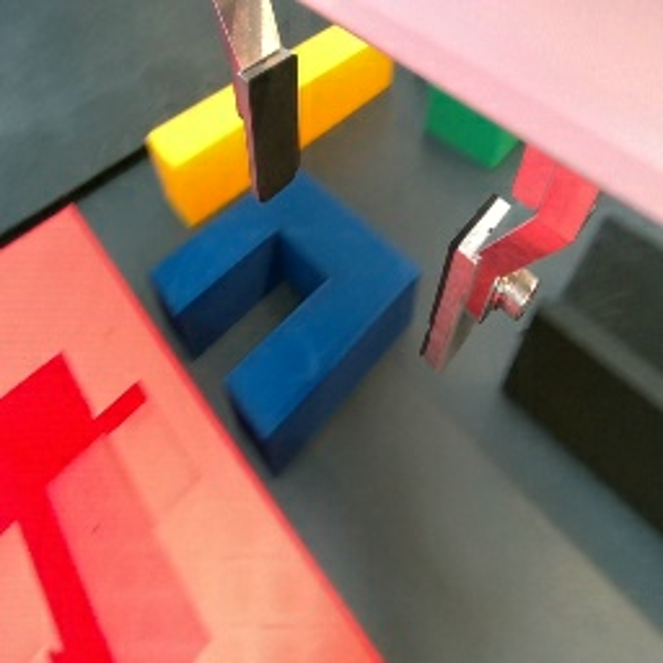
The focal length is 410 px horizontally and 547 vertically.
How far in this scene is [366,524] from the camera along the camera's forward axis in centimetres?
17.6

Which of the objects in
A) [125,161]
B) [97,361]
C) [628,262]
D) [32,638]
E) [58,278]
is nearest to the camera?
[32,638]

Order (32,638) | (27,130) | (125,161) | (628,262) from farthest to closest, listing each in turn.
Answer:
(125,161), (27,130), (628,262), (32,638)

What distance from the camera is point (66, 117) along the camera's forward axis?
0.278m

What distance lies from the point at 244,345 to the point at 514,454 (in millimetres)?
142

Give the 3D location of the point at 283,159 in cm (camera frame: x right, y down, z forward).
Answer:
(-1.6, -5.1, 15.7)

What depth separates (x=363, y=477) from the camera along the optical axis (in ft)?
0.609

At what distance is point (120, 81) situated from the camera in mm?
294

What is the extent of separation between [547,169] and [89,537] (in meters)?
0.192

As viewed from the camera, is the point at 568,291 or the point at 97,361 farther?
the point at 568,291

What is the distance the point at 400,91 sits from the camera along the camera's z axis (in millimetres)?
343

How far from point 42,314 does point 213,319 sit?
3.01 inches

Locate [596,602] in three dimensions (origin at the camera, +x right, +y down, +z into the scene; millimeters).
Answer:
(108, 79, 159)

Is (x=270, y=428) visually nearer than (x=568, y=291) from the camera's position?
Yes

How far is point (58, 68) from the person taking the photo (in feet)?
0.903

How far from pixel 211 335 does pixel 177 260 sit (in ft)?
0.113

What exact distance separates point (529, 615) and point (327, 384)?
10.6 cm

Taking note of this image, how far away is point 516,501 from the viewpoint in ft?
0.585

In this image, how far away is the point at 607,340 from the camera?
0.210 meters

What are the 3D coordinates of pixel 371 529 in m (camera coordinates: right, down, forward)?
(0.021, 0.063, 0.175)

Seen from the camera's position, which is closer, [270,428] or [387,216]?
[270,428]

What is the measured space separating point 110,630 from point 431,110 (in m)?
0.306

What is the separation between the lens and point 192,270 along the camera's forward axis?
8.23 inches
